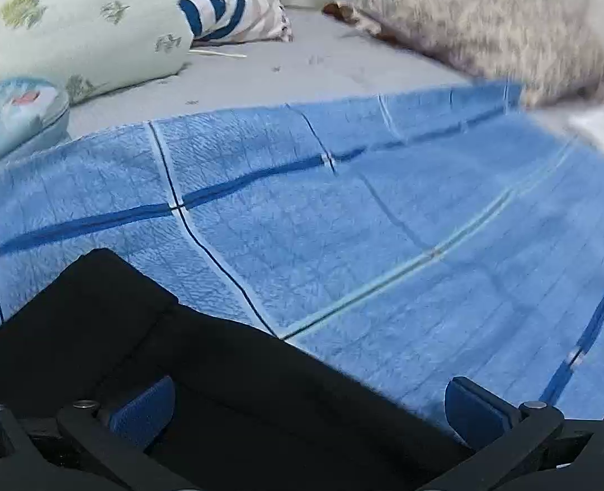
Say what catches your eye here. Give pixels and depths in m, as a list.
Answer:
- blue blanket (370, 239): 0.220 m
- pants (215, 368): 0.145 m

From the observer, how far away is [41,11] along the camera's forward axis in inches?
11.27

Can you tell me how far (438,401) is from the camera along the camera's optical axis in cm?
14.8

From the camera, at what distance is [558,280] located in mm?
211

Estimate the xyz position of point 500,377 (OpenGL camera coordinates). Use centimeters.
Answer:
(8.6, -5.6, -15.9)

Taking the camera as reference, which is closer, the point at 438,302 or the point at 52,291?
the point at 52,291

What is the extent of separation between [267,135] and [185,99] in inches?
6.85

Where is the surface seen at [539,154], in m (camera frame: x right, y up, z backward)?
(0.226, 0.091, -0.348)

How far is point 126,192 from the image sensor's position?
8.08 inches

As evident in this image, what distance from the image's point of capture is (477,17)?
0.614 m

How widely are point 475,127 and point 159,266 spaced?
328 mm

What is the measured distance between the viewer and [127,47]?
368 millimetres

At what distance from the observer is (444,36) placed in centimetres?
63.6

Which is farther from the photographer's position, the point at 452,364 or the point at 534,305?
the point at 534,305

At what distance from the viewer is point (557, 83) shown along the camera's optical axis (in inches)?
24.31

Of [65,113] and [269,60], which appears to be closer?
[65,113]

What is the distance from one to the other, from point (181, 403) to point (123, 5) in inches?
15.50

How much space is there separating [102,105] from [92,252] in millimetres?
279
